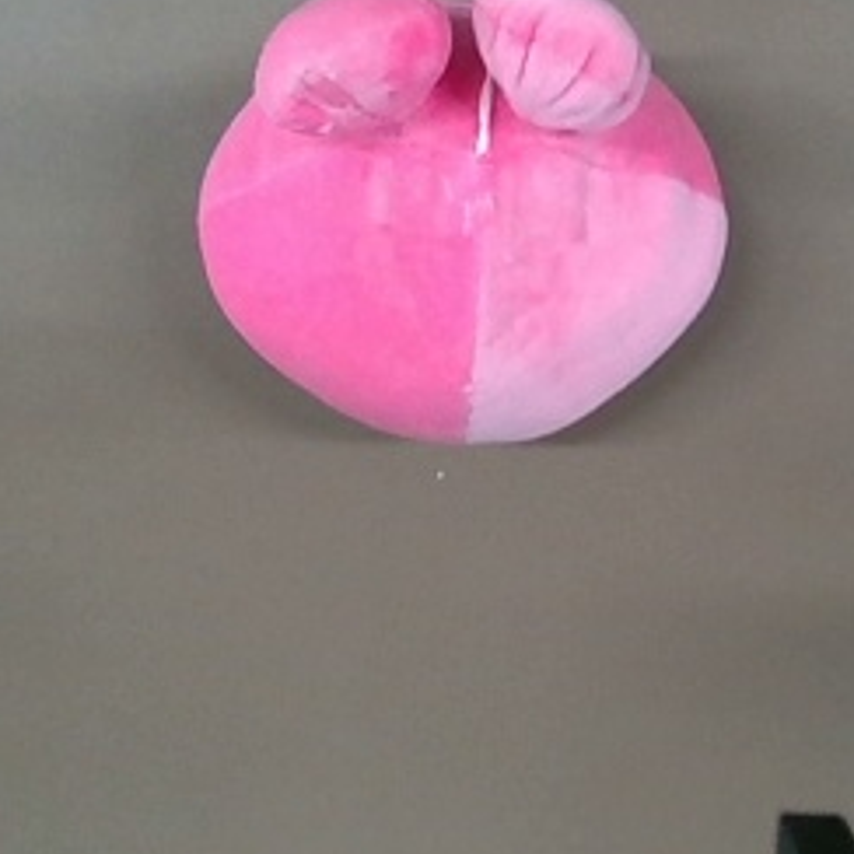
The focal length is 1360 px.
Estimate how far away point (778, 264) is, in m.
0.556
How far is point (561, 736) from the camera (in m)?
0.593
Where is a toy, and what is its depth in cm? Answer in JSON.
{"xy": [460, 194], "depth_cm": 42.7}
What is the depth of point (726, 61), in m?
0.543
